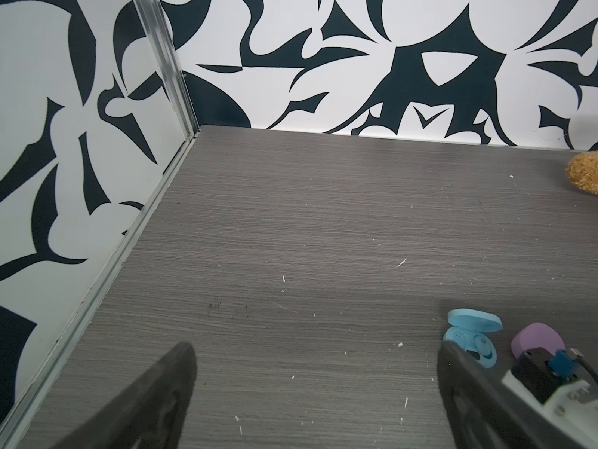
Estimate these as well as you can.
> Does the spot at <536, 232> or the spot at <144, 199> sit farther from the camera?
spot at <144, 199>
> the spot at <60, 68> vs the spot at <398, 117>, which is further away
spot at <398, 117>
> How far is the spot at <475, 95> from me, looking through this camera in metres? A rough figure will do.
0.55
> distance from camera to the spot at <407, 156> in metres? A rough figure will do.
0.57
